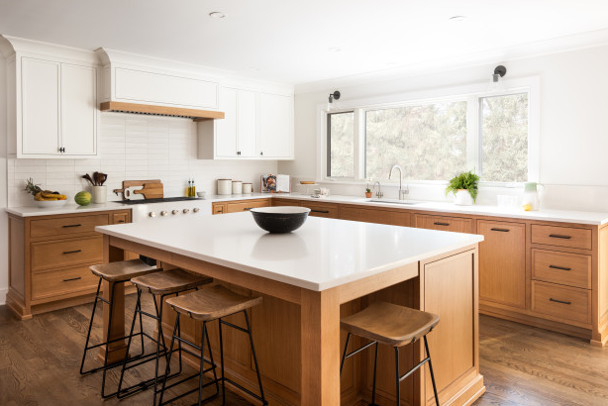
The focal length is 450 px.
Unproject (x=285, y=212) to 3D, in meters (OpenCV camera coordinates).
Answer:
(-0.11, 0.06, 2.79)

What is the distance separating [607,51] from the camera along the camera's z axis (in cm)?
389

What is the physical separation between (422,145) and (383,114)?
70cm

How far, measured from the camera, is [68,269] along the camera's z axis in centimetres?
429

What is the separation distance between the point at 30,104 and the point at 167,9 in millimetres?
1865

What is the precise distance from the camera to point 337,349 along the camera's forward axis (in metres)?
1.76

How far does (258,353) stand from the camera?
2.57 m

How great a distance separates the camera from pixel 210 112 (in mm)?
5405

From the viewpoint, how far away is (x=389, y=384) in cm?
236

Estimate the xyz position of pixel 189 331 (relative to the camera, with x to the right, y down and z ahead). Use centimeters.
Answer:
(-79, 88, 311)

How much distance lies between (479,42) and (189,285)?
135 inches

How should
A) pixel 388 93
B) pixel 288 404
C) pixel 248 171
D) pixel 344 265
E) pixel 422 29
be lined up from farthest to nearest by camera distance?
pixel 248 171 → pixel 388 93 → pixel 422 29 → pixel 288 404 → pixel 344 265

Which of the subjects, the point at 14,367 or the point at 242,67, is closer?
the point at 14,367

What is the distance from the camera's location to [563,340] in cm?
355

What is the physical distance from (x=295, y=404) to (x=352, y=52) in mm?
3445

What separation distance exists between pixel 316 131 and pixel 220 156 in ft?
4.76

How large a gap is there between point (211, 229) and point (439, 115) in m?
3.33

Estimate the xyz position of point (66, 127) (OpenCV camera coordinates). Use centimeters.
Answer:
(-235, -75, 448)

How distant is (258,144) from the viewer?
6.22 meters

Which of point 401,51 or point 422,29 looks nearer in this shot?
point 422,29

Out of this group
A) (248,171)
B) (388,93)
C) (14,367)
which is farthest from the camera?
(248,171)

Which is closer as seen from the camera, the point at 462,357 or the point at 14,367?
the point at 462,357

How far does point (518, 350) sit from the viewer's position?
3.34m
